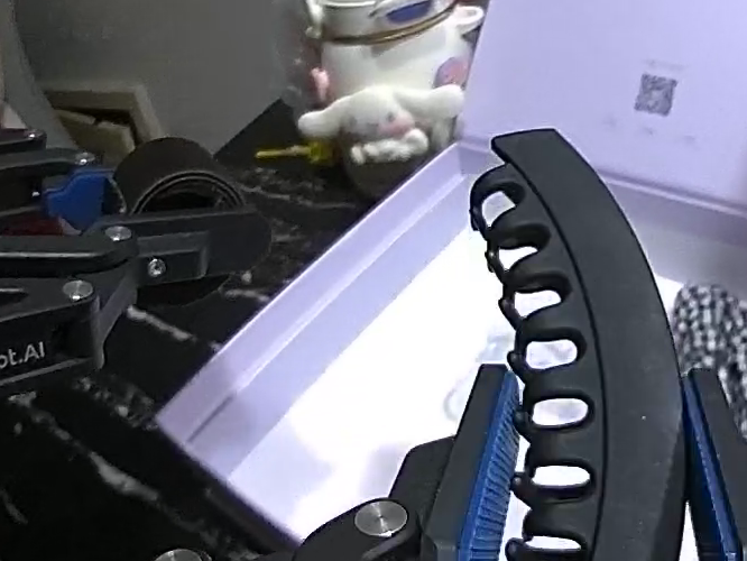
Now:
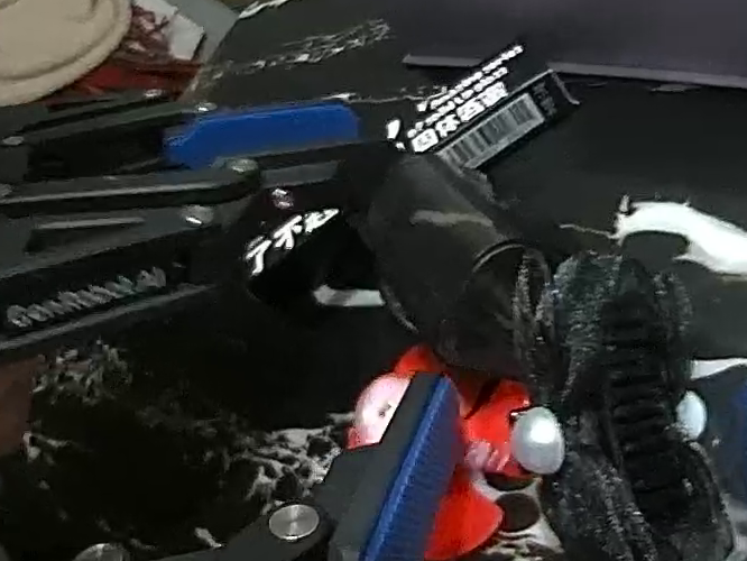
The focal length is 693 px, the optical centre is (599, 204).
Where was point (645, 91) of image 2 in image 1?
out of view
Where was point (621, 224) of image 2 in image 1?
out of view
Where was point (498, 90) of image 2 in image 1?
out of view
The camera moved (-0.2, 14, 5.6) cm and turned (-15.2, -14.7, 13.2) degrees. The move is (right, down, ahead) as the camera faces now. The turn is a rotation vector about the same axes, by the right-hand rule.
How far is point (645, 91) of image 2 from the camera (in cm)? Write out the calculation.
Same point in image 1: out of view, so can't triangulate
Depth ≈ 20.2 cm
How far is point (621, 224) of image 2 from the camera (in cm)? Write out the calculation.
Same point in image 1: out of view, so can't triangulate
Depth ≈ 17.6 cm
